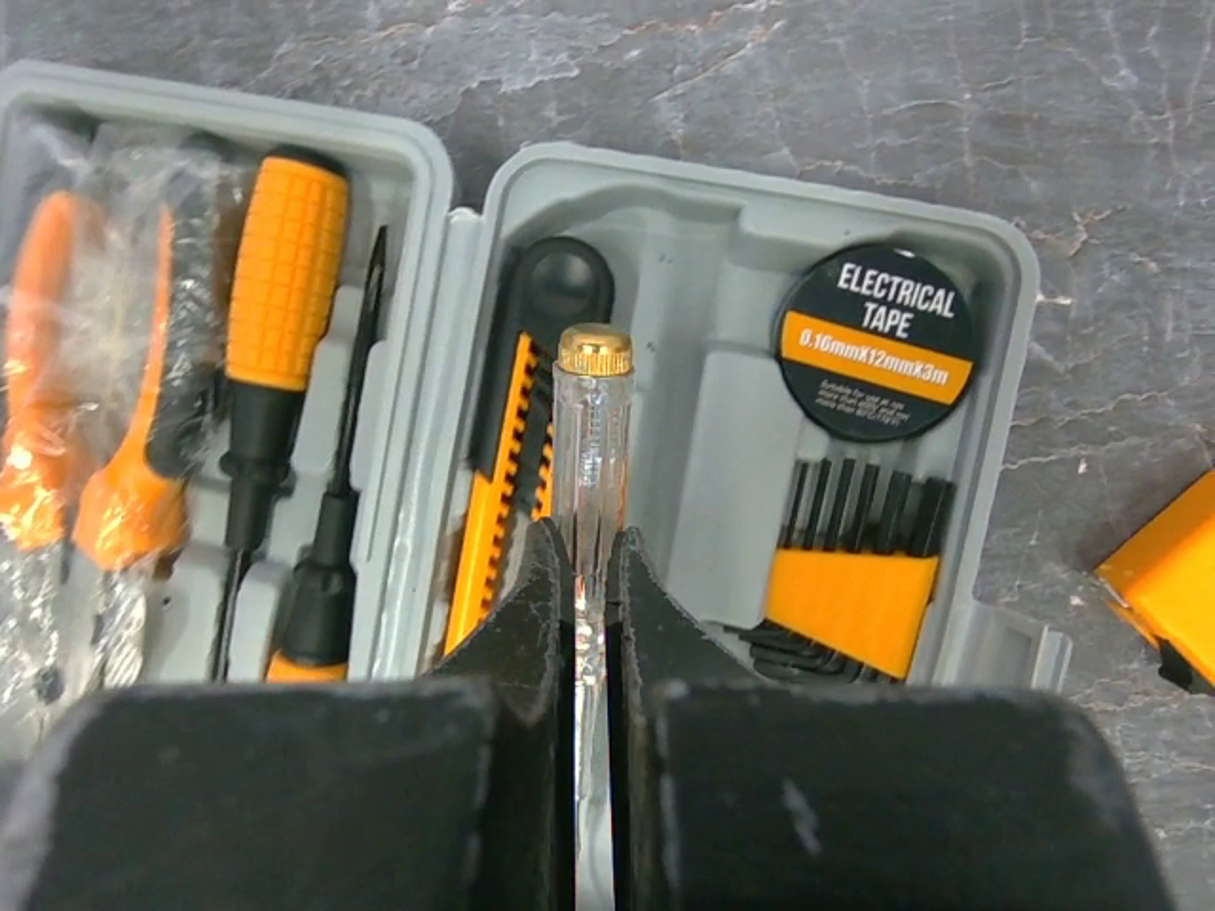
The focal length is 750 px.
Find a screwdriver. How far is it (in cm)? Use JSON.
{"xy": [289, 260], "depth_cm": 17.2}
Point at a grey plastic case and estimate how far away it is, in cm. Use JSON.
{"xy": [707, 247], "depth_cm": 17.9}
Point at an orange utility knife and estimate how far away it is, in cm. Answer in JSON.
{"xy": [559, 285], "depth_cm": 16.7}
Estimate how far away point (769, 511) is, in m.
0.17
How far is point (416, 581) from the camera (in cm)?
17.6
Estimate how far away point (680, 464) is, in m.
0.17
